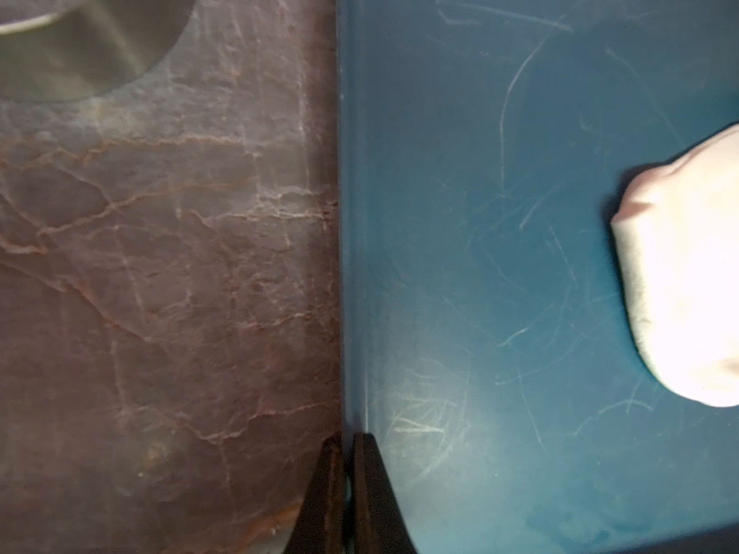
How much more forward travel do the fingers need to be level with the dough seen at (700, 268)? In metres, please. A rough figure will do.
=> ~0.03 m
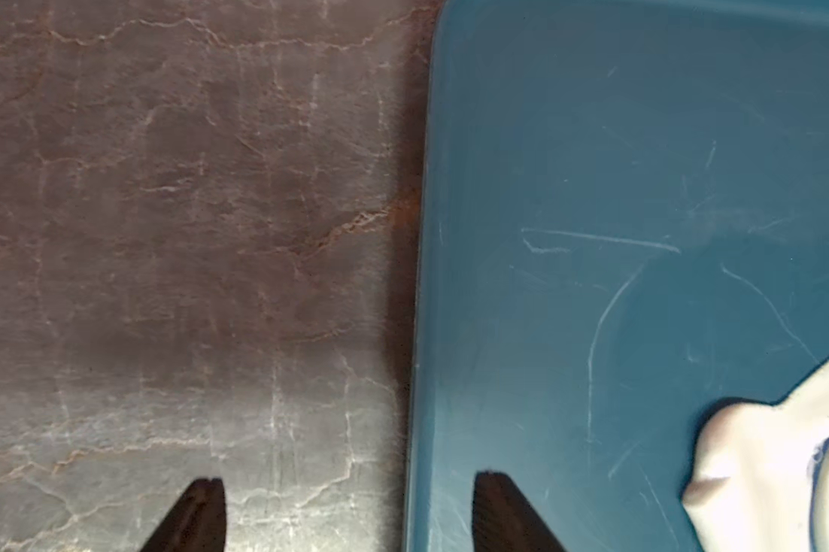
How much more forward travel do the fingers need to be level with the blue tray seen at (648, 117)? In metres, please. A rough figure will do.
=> ~0.09 m
